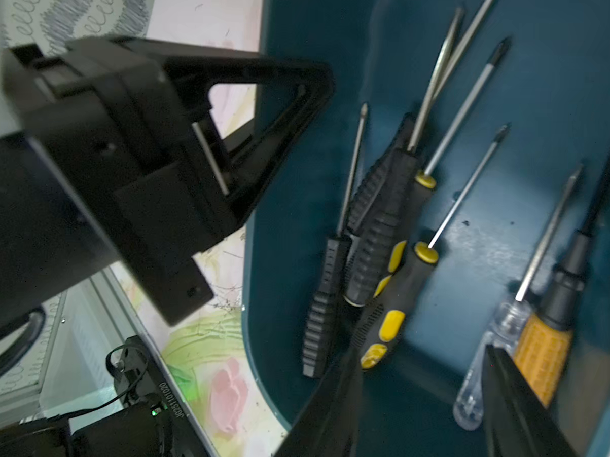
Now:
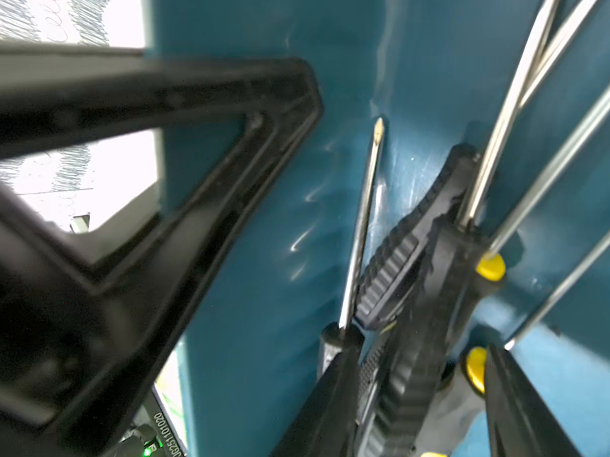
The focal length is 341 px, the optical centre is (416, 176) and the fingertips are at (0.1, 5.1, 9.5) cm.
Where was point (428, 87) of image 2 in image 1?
[387, 84]
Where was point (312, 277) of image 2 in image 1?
[322, 202]
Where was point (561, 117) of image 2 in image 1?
[459, 97]
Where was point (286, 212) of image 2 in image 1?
[311, 151]
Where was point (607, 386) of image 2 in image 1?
[493, 252]
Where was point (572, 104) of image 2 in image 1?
[463, 90]
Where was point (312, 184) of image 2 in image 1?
[325, 139]
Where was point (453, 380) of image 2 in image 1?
[406, 257]
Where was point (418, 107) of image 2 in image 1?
[382, 96]
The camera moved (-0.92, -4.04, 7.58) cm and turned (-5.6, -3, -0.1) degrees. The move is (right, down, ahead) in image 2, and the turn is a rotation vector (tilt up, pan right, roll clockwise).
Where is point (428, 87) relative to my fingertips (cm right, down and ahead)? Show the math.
Same point in image 1: (387, 84)
Lens distortion: small, but non-square pixels can throw off triangulation
Depth ≈ 10.8 cm
Right of the camera ≈ 0.4 cm
Down from the camera ≈ -2.6 cm
From the fingertips = (right, down, depth) - fingertips = (0.4, -2.6, 10.8) - (0.1, 5.1, 9.5) = (0.3, -7.7, 1.3) cm
Between the fingers? no
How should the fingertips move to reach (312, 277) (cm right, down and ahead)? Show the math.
Same point in image 1: (322, 202)
Lens distortion: small
Without the rotation = (322, 202) rotated by (5.6, 3, 0.1) degrees = (341, 168)
Shift in y = 168 - 277 = -109 px
Pixels from centre = 168 - 176 = -8 px
Depth = (focal length × move down - pixels from centre × move ahead) / shift = (341 × (-4.04) - (-8) × 7.58) / (-109) = (-1377.64 - (-60.64)) / (-109) = -1317 / (-109) = 12.1 cm
Right of the camera ≈ -3.7 cm
Down from the camera ≈ 3.3 cm
From the fingertips = (right, down, depth) - fingertips = (-3.7, 3.3, 12.1) - (0.1, 5.1, 9.5) = (-3.8, -1.8, 2.6) cm
Between the fingers? no
